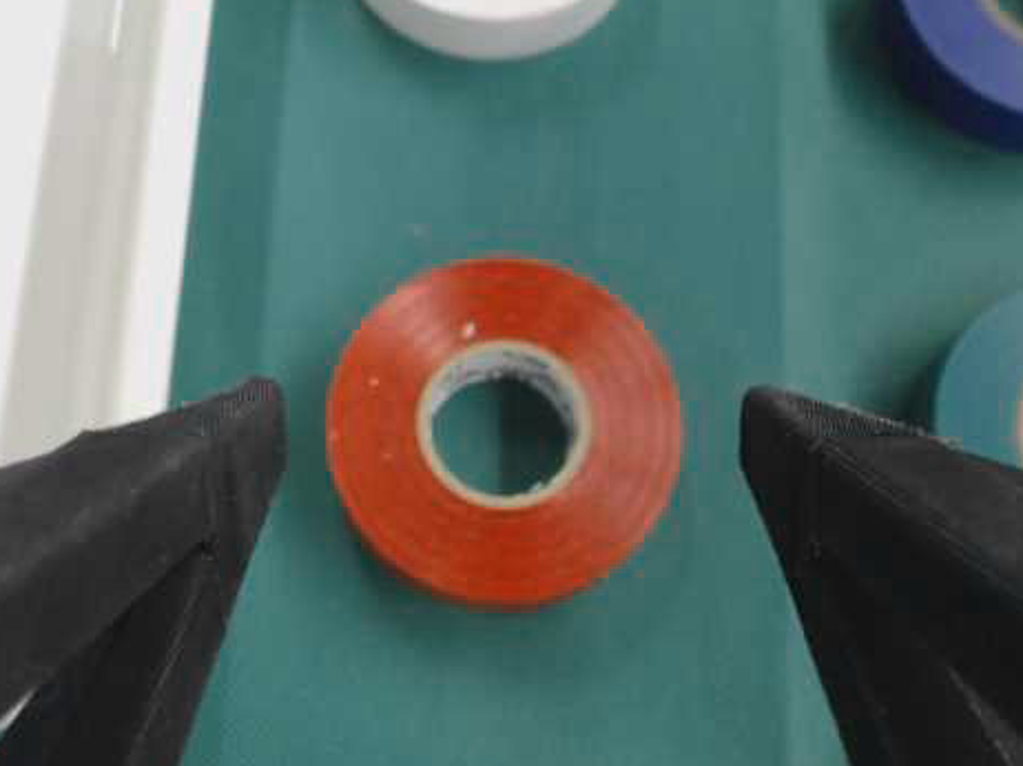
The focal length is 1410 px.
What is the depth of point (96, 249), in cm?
31.4
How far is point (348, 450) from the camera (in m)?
0.29
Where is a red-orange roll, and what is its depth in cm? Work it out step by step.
Location: (528, 539)
Opposite edges: (326, 432), (683, 432)
Apparent size = 683 − 326 = 357 px
Physical size ≈ 7.5 cm
Distance from the camera = focal length × physical size / apparent size = 1410 × 7.5 / 357 = 29.6 cm
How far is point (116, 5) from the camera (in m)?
0.34
